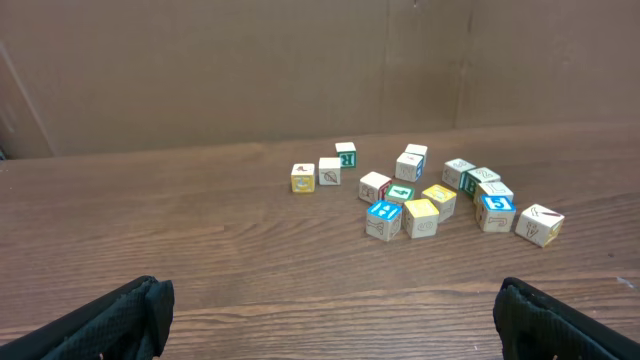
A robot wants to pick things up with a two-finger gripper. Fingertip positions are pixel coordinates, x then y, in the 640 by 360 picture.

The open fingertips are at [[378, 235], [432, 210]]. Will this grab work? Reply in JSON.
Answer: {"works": false, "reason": "blocked"}

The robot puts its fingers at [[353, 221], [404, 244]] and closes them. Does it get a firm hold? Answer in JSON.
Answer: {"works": true}

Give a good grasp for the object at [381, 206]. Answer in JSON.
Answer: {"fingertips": [[359, 219], [406, 239]]}

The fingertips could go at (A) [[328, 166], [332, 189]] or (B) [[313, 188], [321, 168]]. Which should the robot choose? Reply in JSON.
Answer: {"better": "A", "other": "blocked"}

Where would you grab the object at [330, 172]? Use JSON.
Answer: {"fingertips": [[324, 187], [342, 170]]}

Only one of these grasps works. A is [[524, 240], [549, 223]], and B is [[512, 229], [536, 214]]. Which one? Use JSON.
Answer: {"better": "A", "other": "blocked"}

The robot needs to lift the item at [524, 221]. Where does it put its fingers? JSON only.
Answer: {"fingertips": [[517, 238], [566, 234]]}

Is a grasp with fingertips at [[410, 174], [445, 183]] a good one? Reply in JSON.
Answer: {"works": false, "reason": "finger_hits_object"}

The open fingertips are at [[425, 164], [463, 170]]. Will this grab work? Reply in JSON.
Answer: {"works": false, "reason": "finger_hits_object"}

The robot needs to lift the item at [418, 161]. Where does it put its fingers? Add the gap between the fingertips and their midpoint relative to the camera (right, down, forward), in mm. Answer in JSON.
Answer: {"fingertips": [[392, 167], [430, 172]], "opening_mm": 55, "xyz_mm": [134, -16, 487]}

